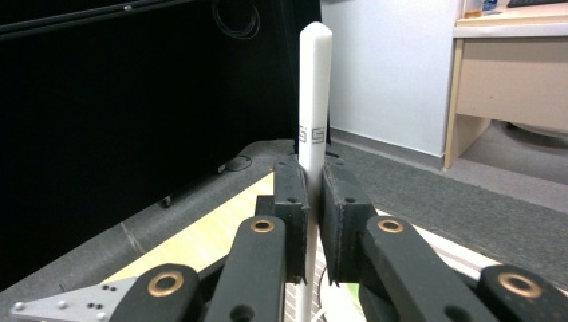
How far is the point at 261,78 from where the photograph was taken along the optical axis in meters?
1.652

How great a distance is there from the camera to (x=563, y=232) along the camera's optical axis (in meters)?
1.063

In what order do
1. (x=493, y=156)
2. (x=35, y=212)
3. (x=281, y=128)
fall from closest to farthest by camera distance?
(x=35, y=212) < (x=493, y=156) < (x=281, y=128)

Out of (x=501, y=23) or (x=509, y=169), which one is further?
(x=509, y=169)

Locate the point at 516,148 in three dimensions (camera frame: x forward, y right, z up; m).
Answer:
(1.523, 1.236, 0.071)

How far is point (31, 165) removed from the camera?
110.3 cm

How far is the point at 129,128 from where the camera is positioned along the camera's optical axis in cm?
129.5

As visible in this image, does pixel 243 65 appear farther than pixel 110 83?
Yes

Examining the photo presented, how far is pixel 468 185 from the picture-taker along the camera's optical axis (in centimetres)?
136.4

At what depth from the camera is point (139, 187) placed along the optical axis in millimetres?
1443

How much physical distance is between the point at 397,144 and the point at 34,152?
5.550ft

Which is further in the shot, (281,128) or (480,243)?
(281,128)

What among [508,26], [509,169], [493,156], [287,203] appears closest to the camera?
[287,203]

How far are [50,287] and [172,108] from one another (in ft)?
3.144

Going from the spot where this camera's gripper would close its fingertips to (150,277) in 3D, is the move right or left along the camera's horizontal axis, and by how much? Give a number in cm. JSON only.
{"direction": "left", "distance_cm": 3.5}

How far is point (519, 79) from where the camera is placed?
3.633 ft

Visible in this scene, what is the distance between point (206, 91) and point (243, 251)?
1.510m

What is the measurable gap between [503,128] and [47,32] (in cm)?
223.8

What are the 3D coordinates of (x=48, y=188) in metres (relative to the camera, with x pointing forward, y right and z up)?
(1.172, -0.951, -0.109)

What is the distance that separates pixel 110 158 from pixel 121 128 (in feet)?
0.490

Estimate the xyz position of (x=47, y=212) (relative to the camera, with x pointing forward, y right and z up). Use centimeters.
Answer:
(120.3, -98.1, -21.3)

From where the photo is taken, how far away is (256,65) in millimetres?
1594

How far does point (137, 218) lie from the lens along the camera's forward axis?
1.597 meters

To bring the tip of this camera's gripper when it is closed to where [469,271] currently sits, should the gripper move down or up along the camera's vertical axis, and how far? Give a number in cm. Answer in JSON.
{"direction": "down", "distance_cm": 14.8}

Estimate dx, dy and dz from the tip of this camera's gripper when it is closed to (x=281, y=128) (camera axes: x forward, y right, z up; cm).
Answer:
(180.2, -1.3, 22.8)

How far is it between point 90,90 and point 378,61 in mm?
1323

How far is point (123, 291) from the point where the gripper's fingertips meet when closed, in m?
0.241
